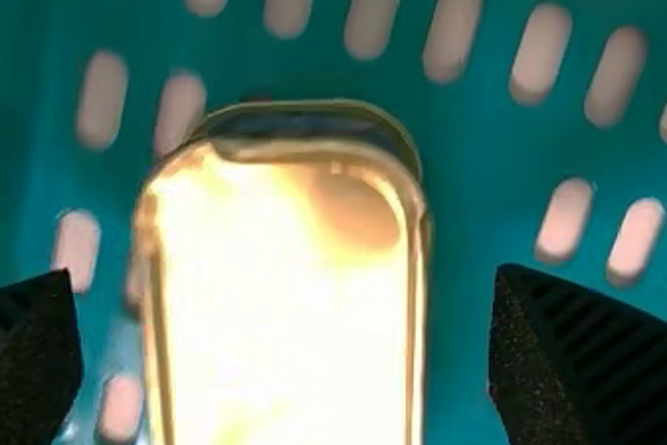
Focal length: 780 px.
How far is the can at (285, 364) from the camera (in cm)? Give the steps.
True size ≈ 5.0 cm
Opposite edges: (145, 364), (424, 364)
Apparent size = 424 − 145 = 279 px
Depth = focal length × true size / apparent size = 780 × 5.0 / 279 = 14.0 cm
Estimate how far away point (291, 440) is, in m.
0.144
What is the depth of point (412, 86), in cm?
17.0
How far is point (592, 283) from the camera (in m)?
0.185
